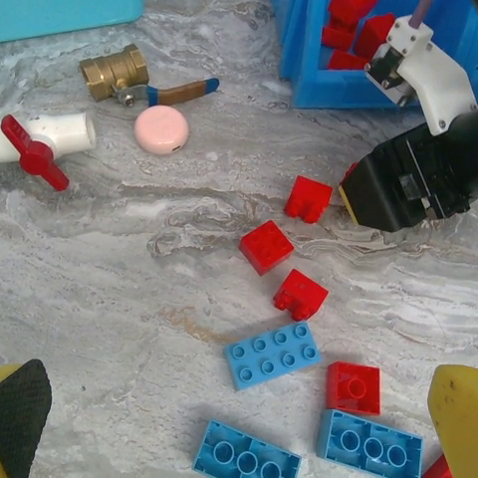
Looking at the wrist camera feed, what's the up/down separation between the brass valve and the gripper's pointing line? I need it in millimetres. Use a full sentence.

In the gripper's frame, the brass valve sits relative to its pointing line, up or down, at 56 mm up.

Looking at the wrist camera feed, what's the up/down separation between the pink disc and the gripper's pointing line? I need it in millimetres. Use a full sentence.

In the gripper's frame, the pink disc sits relative to its pointing line, up or down, at 9 mm up.

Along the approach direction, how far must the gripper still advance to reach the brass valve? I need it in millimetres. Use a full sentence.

Projected onto the approach axis, the distance from the fingertips to the brass valve comes to 320 mm.

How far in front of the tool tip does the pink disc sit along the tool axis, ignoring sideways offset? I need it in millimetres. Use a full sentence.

Counting only the direction the gripper points, the pink disc is ahead of the jaw tips by 290 mm.

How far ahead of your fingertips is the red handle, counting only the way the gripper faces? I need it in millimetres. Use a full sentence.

The forward offset of the red handle from the gripper's fingertips along the gripper's pointing direction is 227 mm.

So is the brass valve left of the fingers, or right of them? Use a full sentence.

The side of the gripper that the brass valve is on is the left.

